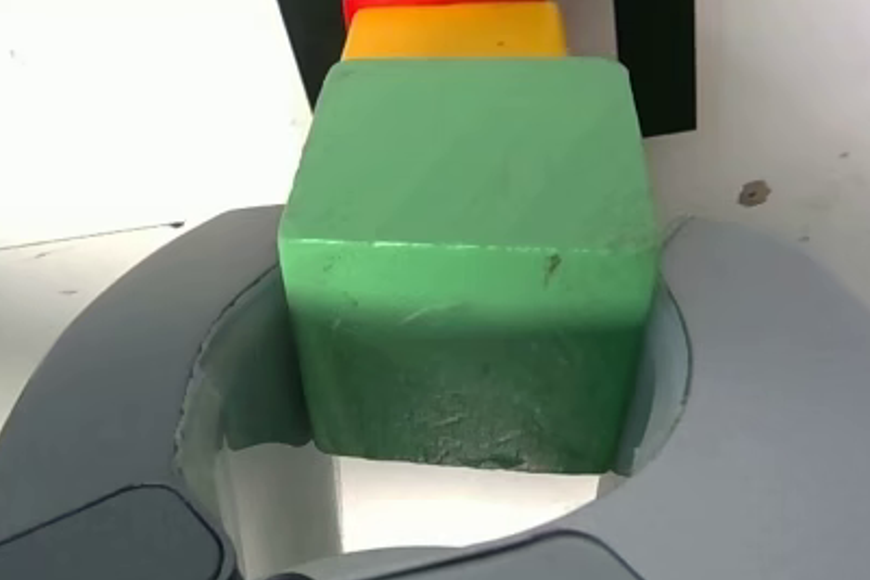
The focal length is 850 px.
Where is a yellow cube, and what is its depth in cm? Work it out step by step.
Position in the image: (489, 29)
Endpoints: (350, 32), (562, 29)
Size in the image = sqrt((562 - 350)^2 + (32 - 29)^2) = 212 px
Real size ≈ 3.9 cm
Depth = focal length * real size / size in the image = 850 * 3.9 / 212 = 15.6 cm
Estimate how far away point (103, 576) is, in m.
0.07
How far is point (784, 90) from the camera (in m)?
0.21
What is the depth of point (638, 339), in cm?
9.4
